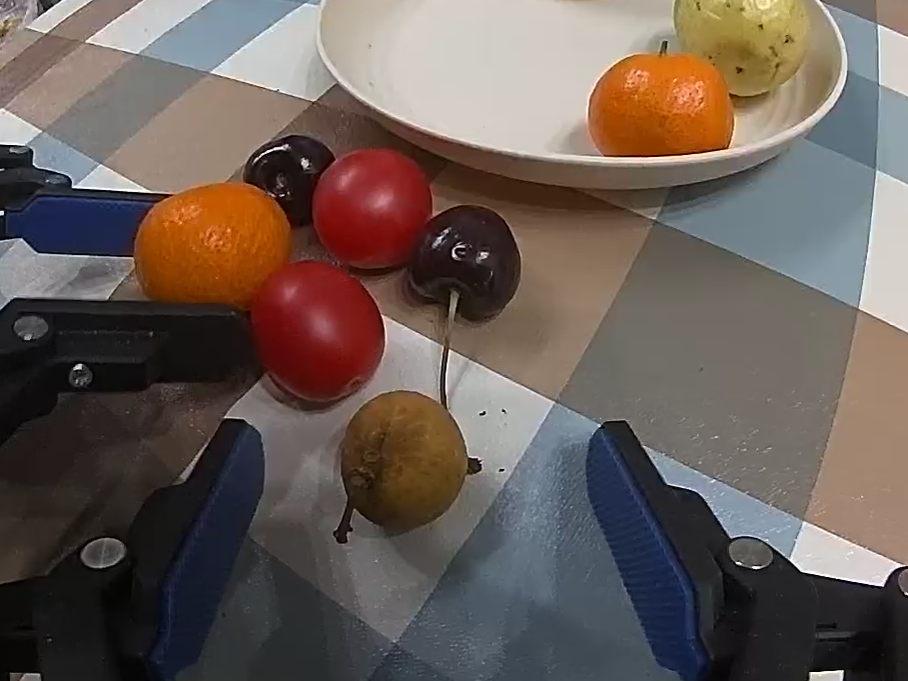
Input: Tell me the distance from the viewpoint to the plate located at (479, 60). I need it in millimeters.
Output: Looks like 220 millimeters.
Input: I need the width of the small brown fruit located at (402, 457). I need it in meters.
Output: 0.024 meters
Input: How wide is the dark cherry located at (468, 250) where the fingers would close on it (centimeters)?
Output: Just about 2.6 centimeters.
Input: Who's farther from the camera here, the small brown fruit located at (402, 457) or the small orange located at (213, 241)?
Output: It's the small orange.
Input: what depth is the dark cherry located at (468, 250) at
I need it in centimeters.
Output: About 14.0 centimeters from the camera.
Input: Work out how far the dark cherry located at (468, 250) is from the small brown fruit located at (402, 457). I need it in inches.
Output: ~2.0 inches
